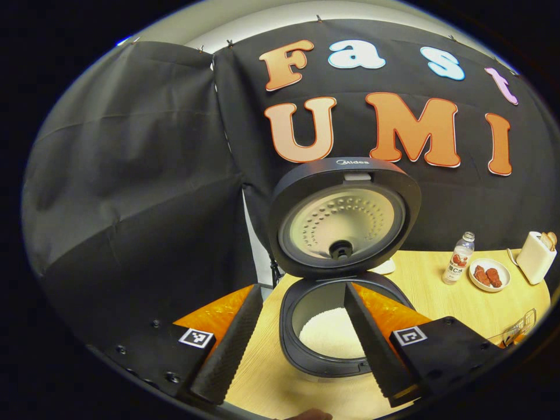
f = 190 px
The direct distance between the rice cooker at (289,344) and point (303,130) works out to 78 centimetres.
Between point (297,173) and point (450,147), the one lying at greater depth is point (450,147).
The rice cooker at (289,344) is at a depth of 20 centimetres.
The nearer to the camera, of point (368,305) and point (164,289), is point (368,305).
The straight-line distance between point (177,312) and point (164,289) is 16 centimetres.
